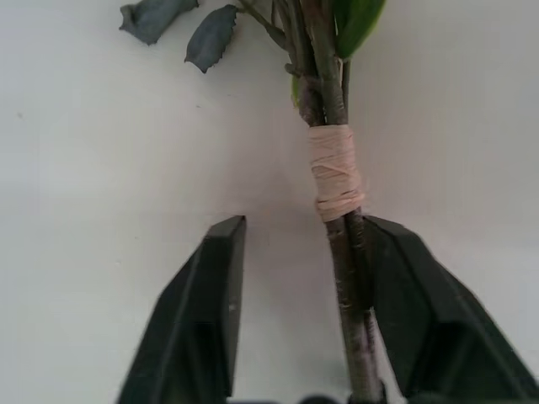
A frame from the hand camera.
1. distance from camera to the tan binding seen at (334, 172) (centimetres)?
Somewhere near 8.8 centimetres.
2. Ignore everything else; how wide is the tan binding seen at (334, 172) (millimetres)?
Close to 12 millimetres.
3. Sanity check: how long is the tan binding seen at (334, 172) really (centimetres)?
Best guess, 2.4 centimetres.
